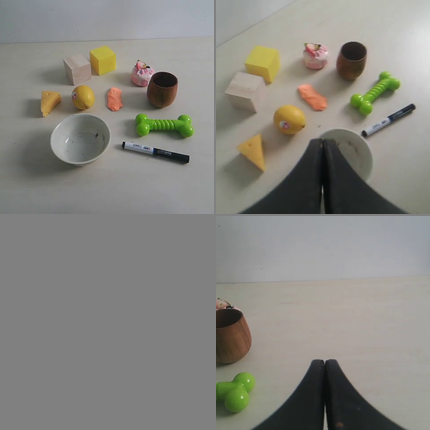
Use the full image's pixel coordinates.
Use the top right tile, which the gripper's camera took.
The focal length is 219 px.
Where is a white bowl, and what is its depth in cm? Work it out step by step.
Pixel: (356, 149)
Edges: (332, 129), (372, 167)
Size in the image = sqrt((372 - 332)**2 + (167 - 129)**2) = 55 px
Actual size ~ 10.3 cm
Depth = focal length * actual size / size in the image = 219 * 10.3 / 55 = 41.0 cm
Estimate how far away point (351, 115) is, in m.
0.515
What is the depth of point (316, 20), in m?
0.695
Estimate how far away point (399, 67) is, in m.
0.593
